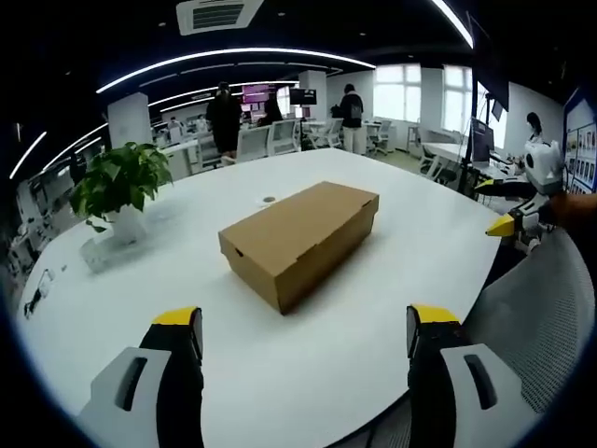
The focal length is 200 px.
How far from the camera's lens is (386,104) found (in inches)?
178.70

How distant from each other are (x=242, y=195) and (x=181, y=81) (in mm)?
6072

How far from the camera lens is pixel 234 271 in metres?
0.352

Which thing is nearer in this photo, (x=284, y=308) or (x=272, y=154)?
(x=284, y=308)

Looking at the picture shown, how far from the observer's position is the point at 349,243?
0.367 metres

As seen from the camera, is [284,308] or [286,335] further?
[284,308]

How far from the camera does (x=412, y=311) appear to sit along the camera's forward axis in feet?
0.306

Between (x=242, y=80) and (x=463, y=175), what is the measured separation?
6.850 meters

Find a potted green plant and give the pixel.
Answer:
(121, 187)

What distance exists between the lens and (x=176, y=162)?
2.470 m

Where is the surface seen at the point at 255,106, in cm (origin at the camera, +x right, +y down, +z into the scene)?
(-87.4, -199.3, 293.9)

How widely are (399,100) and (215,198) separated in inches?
218.38

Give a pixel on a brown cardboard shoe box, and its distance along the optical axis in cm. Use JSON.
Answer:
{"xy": [300, 238], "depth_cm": 29.0}

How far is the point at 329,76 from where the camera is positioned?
5.785 m

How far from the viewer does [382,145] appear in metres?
4.418

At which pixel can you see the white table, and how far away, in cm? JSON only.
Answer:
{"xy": [373, 308], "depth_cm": 28.0}

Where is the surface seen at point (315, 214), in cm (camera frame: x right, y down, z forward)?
(1.8, -1.3, 34.6)

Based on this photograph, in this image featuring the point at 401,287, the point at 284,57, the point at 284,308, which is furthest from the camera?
the point at 284,57

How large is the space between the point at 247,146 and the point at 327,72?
19.002 ft

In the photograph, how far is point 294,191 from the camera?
0.668 meters
